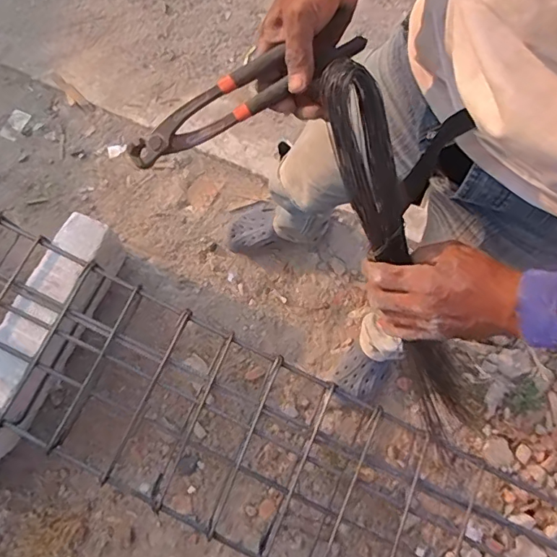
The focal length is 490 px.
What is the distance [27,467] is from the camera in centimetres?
111.0

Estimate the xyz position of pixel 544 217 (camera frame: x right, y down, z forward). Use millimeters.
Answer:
(250, -59, 471)

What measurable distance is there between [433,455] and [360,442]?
0.168 meters

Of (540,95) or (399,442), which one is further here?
(399,442)

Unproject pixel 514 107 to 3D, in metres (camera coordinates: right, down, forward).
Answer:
(0.166, -0.121, 0.343)

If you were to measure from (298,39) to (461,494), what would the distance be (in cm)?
107.5

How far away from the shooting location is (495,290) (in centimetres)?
41.3

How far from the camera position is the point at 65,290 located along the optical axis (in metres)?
0.988

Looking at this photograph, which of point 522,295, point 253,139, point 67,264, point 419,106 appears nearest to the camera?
point 522,295

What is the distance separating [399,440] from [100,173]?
0.988 m

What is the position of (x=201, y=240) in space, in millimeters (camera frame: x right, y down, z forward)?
(-200, -99, 1258)

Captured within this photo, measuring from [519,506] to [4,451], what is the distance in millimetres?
1091

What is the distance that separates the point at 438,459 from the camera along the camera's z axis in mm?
1163

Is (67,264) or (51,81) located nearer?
(67,264)

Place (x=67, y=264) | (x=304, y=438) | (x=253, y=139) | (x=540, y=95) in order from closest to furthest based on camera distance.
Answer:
(x=540, y=95)
(x=67, y=264)
(x=304, y=438)
(x=253, y=139)

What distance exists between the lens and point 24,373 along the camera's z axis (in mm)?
945

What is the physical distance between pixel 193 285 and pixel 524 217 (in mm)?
866

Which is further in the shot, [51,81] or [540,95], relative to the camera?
[51,81]

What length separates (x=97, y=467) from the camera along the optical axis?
1101 millimetres

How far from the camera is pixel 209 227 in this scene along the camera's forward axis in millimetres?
1267

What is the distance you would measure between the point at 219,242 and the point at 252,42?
0.614 meters

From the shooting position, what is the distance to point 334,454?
1.139m

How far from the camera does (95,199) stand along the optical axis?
4.116 ft
